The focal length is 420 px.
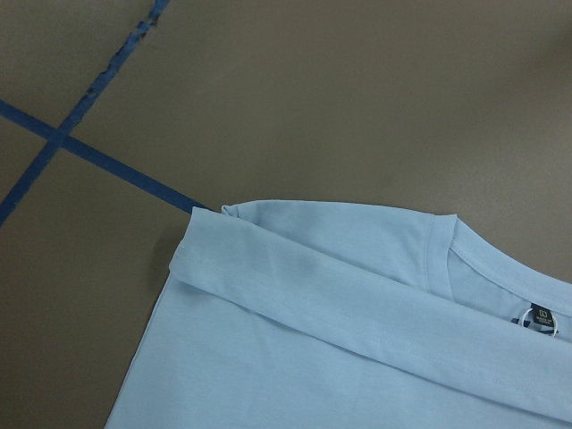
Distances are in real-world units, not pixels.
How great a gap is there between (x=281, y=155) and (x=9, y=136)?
7.57 inches

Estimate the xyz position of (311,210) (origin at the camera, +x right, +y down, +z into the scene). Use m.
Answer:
(0.018, -0.005, 0.299)

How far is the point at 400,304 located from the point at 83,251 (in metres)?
0.217

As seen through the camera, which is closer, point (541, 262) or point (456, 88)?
point (541, 262)

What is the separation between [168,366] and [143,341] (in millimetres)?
22

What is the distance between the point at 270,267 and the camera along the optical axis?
281 mm

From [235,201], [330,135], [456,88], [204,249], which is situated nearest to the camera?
[204,249]

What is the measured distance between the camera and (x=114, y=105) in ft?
1.001

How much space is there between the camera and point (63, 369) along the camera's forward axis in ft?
0.839

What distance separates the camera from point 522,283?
0.303 metres

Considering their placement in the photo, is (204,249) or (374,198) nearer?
(204,249)

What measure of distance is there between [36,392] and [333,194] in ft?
0.756

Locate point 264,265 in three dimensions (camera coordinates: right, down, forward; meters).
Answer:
(-0.015, 0.033, 0.281)

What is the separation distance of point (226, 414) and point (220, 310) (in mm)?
63

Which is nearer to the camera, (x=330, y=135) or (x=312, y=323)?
(x=312, y=323)

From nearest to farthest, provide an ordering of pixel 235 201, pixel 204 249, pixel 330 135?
pixel 204 249
pixel 235 201
pixel 330 135

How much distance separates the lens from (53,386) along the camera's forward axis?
25.2 centimetres

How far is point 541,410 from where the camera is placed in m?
0.281

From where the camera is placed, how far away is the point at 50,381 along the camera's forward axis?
253 mm

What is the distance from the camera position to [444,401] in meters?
0.275

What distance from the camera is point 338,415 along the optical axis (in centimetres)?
26.5

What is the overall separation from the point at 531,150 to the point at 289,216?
0.207 m

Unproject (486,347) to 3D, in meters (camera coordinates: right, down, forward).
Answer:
(0.138, 0.090, 0.286)
